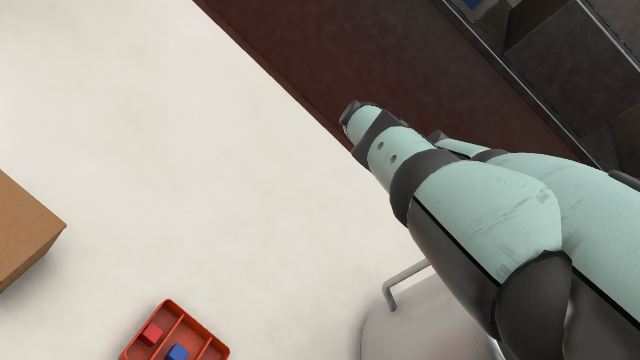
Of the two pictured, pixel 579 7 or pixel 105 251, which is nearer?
pixel 105 251

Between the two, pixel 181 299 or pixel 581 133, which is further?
pixel 581 133

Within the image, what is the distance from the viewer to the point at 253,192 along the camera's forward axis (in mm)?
1147

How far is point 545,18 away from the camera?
243.7cm

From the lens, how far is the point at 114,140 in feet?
3.242

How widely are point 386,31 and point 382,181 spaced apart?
268.3 centimetres

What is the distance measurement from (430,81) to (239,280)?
2011 mm

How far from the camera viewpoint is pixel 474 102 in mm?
2728

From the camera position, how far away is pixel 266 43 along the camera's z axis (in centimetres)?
293.5

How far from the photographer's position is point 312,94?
3013 mm

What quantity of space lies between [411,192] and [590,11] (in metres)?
2.668

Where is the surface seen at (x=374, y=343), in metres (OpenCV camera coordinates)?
(0.108, 0.325, 1.059)

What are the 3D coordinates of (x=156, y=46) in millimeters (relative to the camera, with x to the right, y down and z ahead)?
(-367, -300, 1195)

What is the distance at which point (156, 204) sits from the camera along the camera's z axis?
97.2cm

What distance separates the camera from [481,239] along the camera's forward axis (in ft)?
0.271

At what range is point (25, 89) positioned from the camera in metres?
0.926

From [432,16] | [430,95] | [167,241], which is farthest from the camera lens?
[430,95]

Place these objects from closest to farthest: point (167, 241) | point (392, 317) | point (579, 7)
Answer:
point (167, 241) → point (392, 317) → point (579, 7)

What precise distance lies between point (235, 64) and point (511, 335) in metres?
1.330

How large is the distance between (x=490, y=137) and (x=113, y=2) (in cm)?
212.0

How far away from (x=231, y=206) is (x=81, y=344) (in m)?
0.403

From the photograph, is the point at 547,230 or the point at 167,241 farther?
the point at 167,241

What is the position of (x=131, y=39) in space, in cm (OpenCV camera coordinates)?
(-41.0, -30.5, 115.6)
